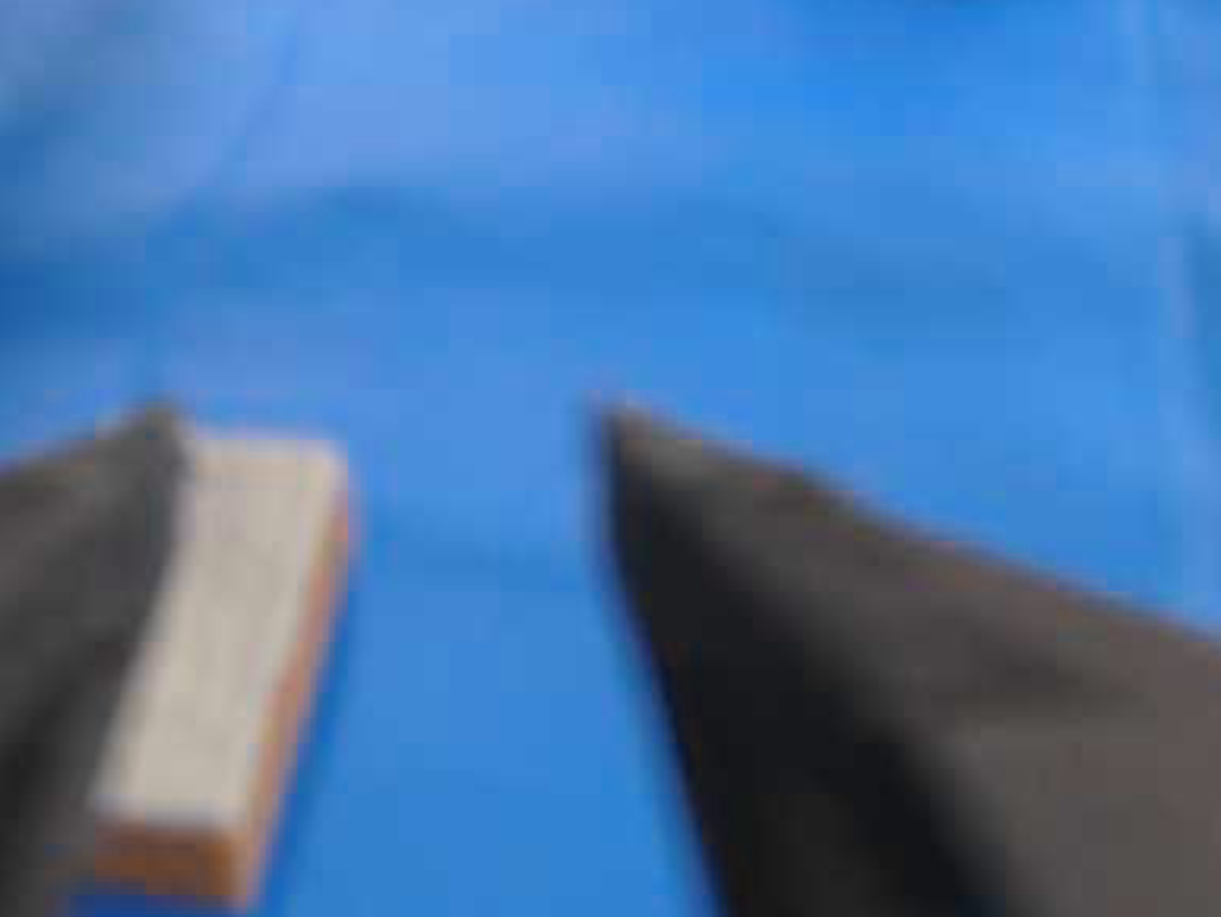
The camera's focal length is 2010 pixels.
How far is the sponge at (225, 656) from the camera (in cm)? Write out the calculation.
Actual span ≈ 11.3 cm
Opposite edges: (163, 902), (282, 436)
Span in pixels = √((282 − 163)² + (902 − 436)²) = 481 px
Depth = focal length × actual span ÷ span in pixels = 2010 × 11.3 ÷ 481 = 47.2 cm
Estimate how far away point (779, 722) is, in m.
0.11
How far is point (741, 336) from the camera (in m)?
0.56
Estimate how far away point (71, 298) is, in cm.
57.4
